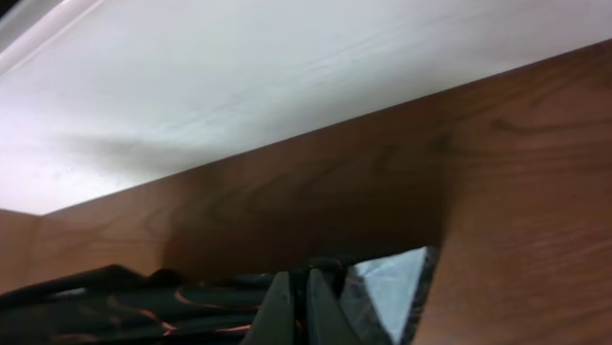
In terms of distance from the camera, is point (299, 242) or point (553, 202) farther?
point (299, 242)

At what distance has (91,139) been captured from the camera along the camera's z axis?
1.878ft

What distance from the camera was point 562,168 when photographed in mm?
388

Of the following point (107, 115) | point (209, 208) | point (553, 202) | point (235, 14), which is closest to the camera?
point (235, 14)

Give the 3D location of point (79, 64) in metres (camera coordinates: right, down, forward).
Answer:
(-0.278, -0.133, 0.401)

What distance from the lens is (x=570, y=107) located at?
0.402m

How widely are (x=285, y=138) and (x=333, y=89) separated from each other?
0.539 ft

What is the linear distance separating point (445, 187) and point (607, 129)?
7.11 inches

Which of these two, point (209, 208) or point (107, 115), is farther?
point (209, 208)

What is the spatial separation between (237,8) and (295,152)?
0.938ft

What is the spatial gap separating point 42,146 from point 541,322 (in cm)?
79.1

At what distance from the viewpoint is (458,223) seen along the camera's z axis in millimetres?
425

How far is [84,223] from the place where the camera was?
0.865 metres

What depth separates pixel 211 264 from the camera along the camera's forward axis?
60.8 cm

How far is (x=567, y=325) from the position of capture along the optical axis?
345 millimetres

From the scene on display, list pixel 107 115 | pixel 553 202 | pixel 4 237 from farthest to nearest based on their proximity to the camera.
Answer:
pixel 4 237 → pixel 107 115 → pixel 553 202

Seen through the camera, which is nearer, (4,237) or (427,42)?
(427,42)

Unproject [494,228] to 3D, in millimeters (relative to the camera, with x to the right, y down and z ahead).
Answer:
(227, 67, 404)

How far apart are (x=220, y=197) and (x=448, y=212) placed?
0.410m

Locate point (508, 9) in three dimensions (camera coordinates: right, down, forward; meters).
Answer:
(0.215, -0.172, 0.356)

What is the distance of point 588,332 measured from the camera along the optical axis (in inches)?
13.25

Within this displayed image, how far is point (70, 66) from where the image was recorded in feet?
1.321

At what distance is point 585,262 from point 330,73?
0.356 meters
